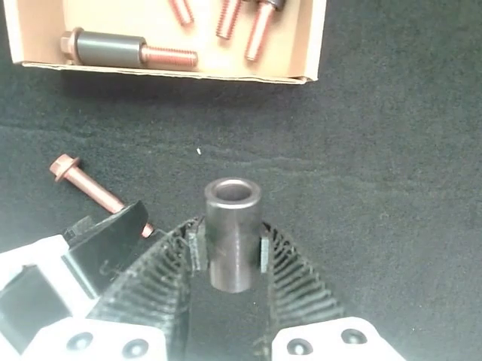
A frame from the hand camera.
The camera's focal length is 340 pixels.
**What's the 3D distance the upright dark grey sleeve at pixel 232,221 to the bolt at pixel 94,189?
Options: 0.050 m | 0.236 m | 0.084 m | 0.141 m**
0.141 m

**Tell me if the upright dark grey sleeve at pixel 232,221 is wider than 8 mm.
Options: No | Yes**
Yes

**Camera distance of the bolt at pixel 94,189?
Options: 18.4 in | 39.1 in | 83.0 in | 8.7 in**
8.7 in

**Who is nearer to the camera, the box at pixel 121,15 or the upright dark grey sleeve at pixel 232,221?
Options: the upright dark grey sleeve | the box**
the upright dark grey sleeve

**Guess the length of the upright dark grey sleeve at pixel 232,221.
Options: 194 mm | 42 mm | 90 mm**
42 mm

